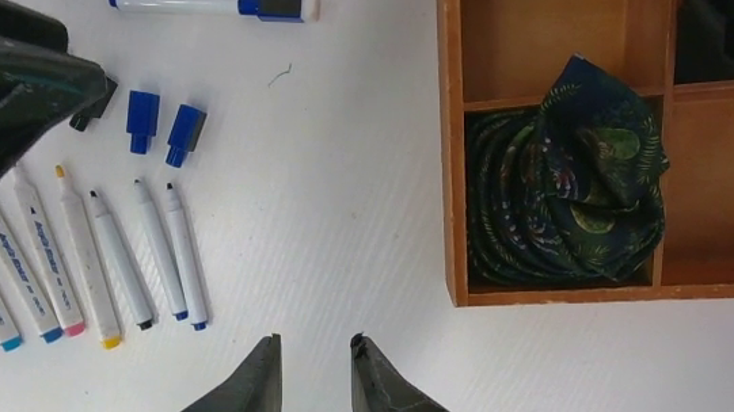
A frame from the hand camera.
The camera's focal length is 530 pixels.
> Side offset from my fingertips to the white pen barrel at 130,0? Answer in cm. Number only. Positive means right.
-9.8
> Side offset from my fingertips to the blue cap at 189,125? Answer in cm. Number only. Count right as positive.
-6.9
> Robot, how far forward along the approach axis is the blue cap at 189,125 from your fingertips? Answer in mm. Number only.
163
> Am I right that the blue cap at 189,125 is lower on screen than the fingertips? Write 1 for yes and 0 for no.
0
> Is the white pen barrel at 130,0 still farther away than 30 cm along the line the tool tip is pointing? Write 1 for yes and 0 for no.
0
